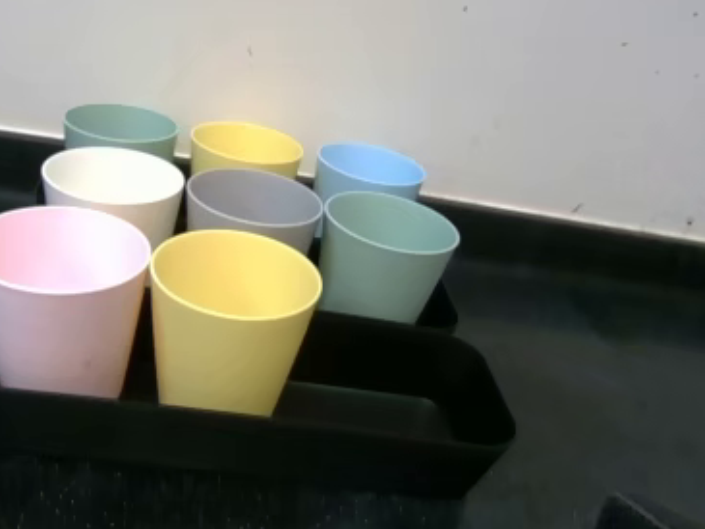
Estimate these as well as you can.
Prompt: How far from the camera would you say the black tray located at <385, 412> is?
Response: Its depth is about 345 millimetres.

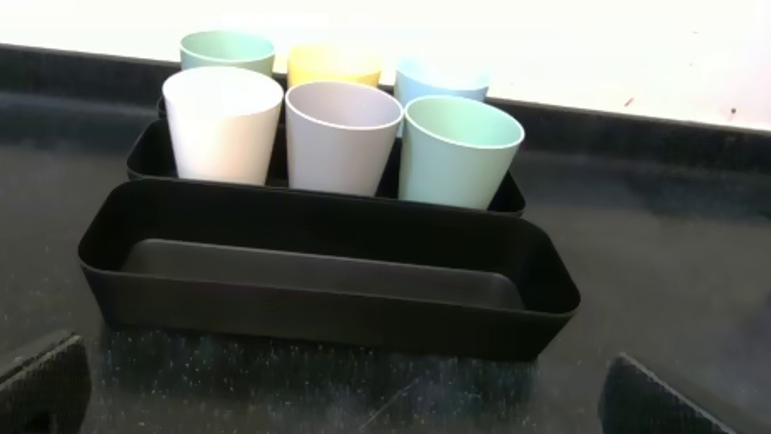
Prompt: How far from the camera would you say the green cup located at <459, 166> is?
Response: Its depth is about 327 millimetres.

